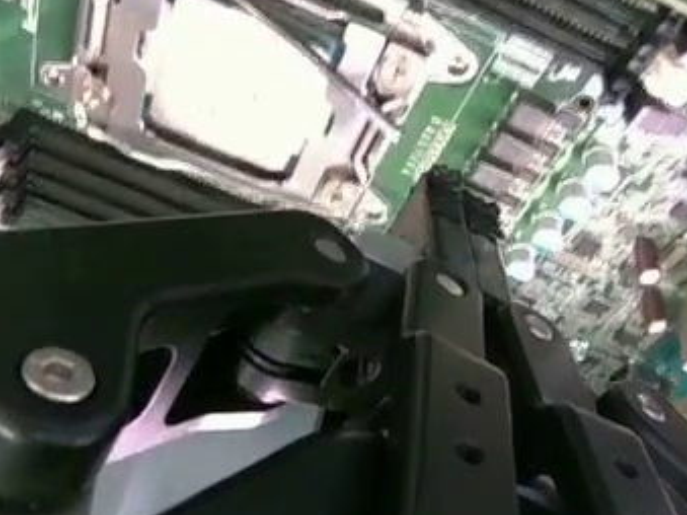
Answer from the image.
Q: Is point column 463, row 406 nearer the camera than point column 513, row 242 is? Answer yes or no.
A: yes
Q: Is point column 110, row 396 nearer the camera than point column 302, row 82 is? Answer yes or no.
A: yes
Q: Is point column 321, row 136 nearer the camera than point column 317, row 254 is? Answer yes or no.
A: no
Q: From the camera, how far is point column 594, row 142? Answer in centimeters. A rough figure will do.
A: 20 cm
